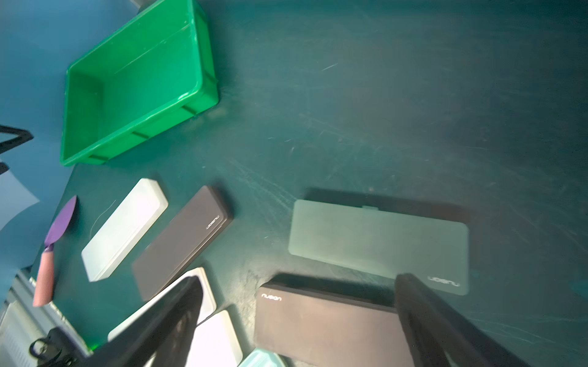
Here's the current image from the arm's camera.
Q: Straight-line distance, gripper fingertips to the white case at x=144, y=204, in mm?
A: From the fingertips, the distance to the white case at x=144, y=204 comes to 399 mm.
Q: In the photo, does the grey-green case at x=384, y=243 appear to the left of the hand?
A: No.
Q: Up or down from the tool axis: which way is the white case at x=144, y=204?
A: In the gripper's own frame, the vertical direction toward the white case at x=144, y=204 is down.
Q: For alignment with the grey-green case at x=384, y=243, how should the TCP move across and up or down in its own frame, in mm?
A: In the end effector's frame, pointing the fingers straight at the grey-green case at x=384, y=243 calls for a shift of 106 mm to the right and 86 mm down.
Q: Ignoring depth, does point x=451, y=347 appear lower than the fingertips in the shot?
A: Yes.
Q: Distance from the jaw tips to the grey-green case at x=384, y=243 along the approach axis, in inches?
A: The forward offset of the grey-green case at x=384, y=243 from the gripper's fingertips along the approach axis is 4.8 in.
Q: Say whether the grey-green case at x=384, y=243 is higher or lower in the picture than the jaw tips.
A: In the picture, the grey-green case at x=384, y=243 appears higher than the jaw tips.
